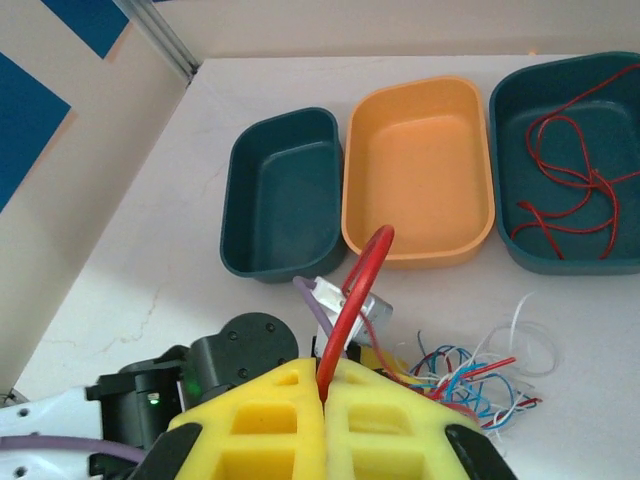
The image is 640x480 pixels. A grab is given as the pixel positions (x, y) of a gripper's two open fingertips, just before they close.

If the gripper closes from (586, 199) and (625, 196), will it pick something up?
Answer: Yes

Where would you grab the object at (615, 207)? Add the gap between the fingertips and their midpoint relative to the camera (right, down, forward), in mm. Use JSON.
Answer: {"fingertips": [[581, 206], [637, 190]], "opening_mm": 53, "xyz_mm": [307, -44, 412]}

